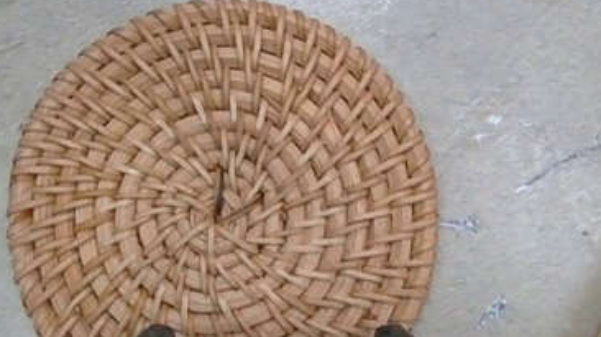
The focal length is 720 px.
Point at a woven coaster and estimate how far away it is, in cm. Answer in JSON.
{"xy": [224, 194], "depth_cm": 16.2}
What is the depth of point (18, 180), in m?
0.163
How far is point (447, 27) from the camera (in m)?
0.167
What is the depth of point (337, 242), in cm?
16.1
